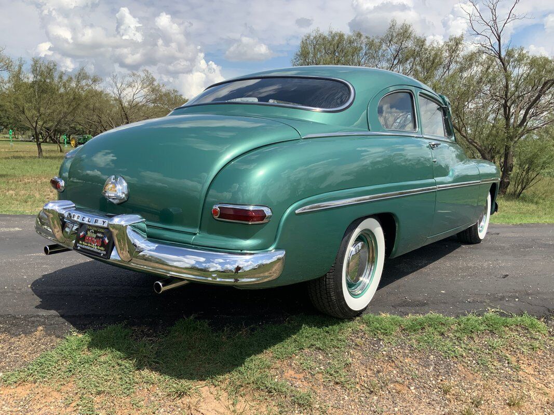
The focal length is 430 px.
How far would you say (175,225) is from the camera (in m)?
2.42

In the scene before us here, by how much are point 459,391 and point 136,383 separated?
1753 mm

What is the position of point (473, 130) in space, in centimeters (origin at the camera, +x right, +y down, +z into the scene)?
(812, -317, 1777)

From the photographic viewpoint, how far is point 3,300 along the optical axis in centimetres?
336

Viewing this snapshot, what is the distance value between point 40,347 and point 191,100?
2.35 metres

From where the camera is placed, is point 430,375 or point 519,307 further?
point 519,307

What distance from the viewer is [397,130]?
11.6 ft

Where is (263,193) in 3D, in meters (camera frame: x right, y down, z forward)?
(-0.07, -0.07, 2.25)

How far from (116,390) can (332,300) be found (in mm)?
1386

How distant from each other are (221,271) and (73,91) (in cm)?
3328

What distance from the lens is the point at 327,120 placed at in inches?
118

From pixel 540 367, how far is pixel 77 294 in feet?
11.0

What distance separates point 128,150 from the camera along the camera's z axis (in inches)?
105

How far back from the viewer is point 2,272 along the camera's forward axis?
160 inches

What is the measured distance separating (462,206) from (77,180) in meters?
3.43

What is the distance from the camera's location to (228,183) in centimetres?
228

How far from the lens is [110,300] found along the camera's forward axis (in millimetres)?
3373

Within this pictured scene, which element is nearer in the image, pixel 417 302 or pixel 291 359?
pixel 291 359

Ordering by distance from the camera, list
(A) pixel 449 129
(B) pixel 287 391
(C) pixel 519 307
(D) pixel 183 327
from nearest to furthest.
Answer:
(B) pixel 287 391 → (D) pixel 183 327 → (C) pixel 519 307 → (A) pixel 449 129

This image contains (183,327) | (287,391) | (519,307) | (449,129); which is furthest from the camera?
(449,129)

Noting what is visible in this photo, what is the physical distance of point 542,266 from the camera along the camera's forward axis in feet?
15.1

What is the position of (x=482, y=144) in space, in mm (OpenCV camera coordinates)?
(8435, -2567, 17625)

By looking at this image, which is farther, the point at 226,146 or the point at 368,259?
the point at 368,259
